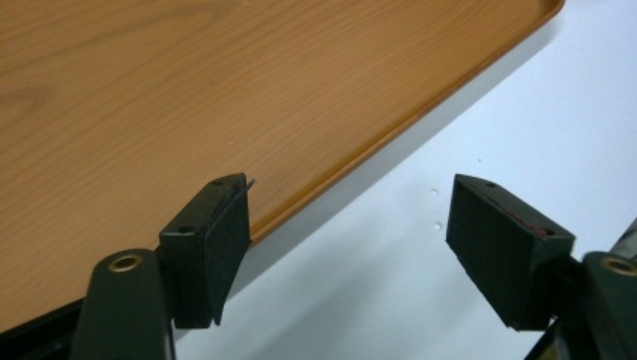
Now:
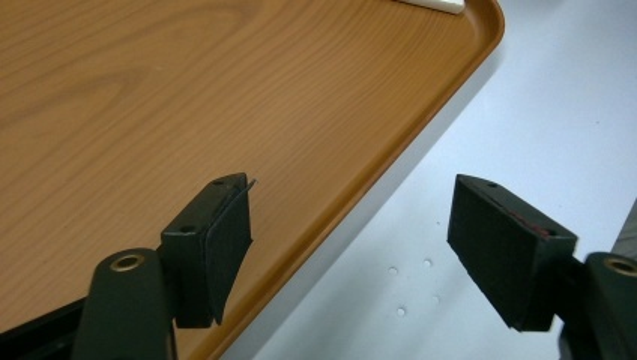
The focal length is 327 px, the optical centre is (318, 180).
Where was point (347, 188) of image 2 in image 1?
[402, 117]
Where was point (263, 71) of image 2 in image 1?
[336, 15]
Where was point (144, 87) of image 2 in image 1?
[234, 17]
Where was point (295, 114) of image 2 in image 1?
[361, 53]
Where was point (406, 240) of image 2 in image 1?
[450, 168]
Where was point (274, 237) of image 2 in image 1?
[333, 147]
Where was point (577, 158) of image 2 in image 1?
[626, 123]
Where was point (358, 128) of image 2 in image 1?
[416, 70]
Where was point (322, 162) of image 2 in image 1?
[381, 94]
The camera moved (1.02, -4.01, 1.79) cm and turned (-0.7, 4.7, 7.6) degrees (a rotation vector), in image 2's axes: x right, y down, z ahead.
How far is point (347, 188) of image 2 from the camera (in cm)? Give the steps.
Match in image 1: (402, 117)
Lens distortion: small
With the camera's turn undone = (402, 117) rotated by (0.7, -4.7, -7.6) degrees = (365, 105)
Disparity in y = 105 - 188 = -83 px
Pixels from centre = 105 - 180 = -75 px
Depth = (focal length * move down - pixels from centre * move ahead) / disparity = (327 * (-4.01) - (-75) * 1.79) / (-83) = (-1311.27 - (-134.25)) / (-83) = -1177.02 / (-83) = 14.2 cm
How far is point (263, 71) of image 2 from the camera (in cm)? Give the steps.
Match in image 1: (336, 15)
Lens distortion: small
With the camera's turn undone = (336, 15) rotated by (0.7, -4.7, -7.6) degrees = (287, 11)
Disparity in y = 11 - 71 = -60 px
Pixels from centre = 11 - 180 = -169 px
Depth = (focal length * move down - pixels from centre * move ahead) / disparity = (327 * (-4.01) - (-169) * 1.79) / (-60) = (-1311.27 - (-302.51)) / (-60) = -1008.76 / (-60) = 16.8 cm
